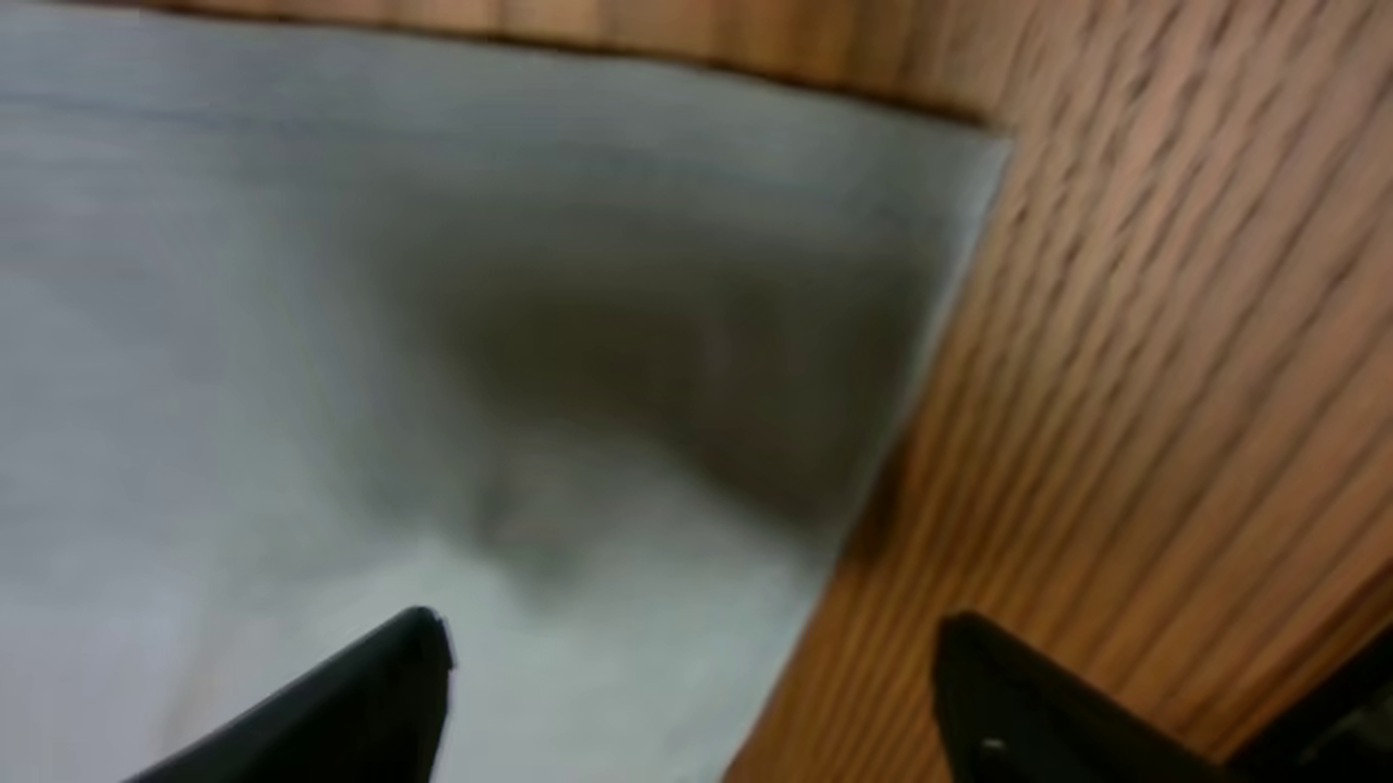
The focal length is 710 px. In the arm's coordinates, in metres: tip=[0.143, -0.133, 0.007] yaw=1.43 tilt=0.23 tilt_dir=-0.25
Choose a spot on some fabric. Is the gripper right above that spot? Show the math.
Fabric: pixel (475, 312)
Where the gripper would land: (692, 553)
Error right in the picture ≈ -0.025 m
Error up in the picture ≈ 0.042 m
Picture right, in the arm's axes = (cos(yaw), sin(yaw)) = (cos(1.43), sin(1.43)) = (0.140, 0.990)
Picture up, in the arm's axes = (-sin(yaw), cos(yaw)) = (-0.990, 0.140)
Move = error right × picture right + error up × picture up = -0.025 × (0.140, 0.990) + 0.042 × (-0.990, 0.140) = (-0.045, -0.019) m
New position = tip + move = (0.143, -0.133) + (-0.045, -0.019) = (0.098, -0.152) m
Length of the move = √((-0.045)² + (-0.019)²) = 0.049 m
Lined up (within 0.02 m)? 0.049 ≥ 0.02, so no
